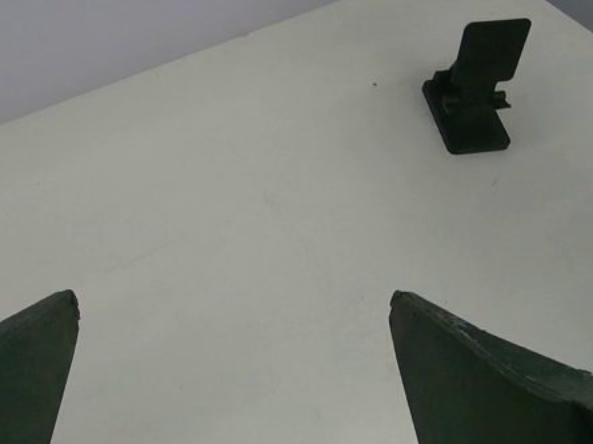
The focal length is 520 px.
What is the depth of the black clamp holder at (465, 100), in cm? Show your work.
Physical size ≈ 13.5 cm
Edges: (459, 153), (483, 22)
Size in the image = √((483 - 459)² + (153 - 22)²) = 133 px
Depth = focal length · physical size / size in the image = 520 · 13.5 / 133 = 52.8 cm
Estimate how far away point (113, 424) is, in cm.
44.1
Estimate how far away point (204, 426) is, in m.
0.438
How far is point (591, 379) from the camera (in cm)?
8.6
